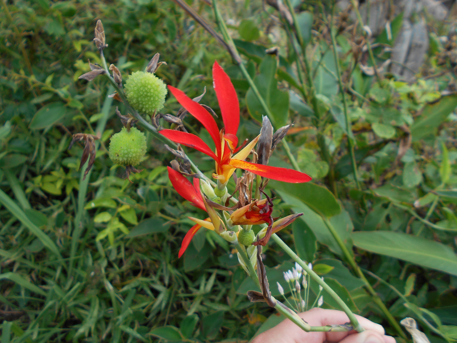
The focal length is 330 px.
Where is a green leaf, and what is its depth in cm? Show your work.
Location: (268, 94)
Endpoints: (264, 57), (276, 127)
Size in the image = sqrt((276 - 264)^2 + (127 - 57)^2) = 71 px
True size ≈ 8.7 cm
Distance from the camera = focal length * true size / size in the image = 330 * 8.7 / 71 = 40.4 cm
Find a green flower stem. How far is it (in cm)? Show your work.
Location: (146, 122)
Endpoints: (100, 54), (213, 185)
Size in the image = sqrt((213 - 100)^2 + (185 - 54)^2) = 173 px
True size ≈ 10.5 cm
Distance from the camera = focal length * true size / size in the image = 330 * 10.5 / 173 = 20.0 cm
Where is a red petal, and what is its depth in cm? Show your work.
Location: (272, 171)
Endpoints: (229, 163), (310, 179)
Size in the image = sqrt((310 - 229)^2 + (179 - 163)^2) = 83 px
True size ≈ 4.4 cm
Distance from the camera = focal length * true size / size in the image = 330 * 4.4 / 83 = 17.5 cm
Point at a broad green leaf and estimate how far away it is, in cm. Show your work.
Location: (319, 224)
Endpoints: (278, 192), (351, 248)
Size in the image = sqrt((351 - 278)^2 + (248 - 192)^2) = 92 px
True size ≈ 10.5 cm
Distance from the camera = focal length * true size / size in the image = 330 * 10.5 / 92 = 37.7 cm
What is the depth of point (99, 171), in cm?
45.7
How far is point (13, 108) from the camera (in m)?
0.436
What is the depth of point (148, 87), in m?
0.190
